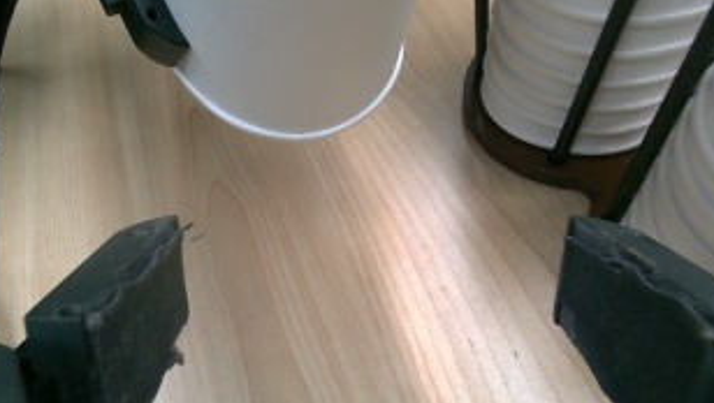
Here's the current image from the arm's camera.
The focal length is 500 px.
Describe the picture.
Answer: An open gripper is over a light wood-grain surface, with a smooth white cylindrical object at the top and ridged white items in a dark rack on the right.
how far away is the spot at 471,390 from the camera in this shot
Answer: 19.5 cm
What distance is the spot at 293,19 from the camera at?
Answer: 12.7 cm
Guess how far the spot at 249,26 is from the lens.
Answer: 12.9 cm
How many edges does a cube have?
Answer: Twelve edges
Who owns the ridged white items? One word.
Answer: Unknown
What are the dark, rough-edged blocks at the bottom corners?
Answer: They look like the two fingers of the gripper.
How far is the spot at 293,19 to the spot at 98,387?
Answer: 9.6 cm
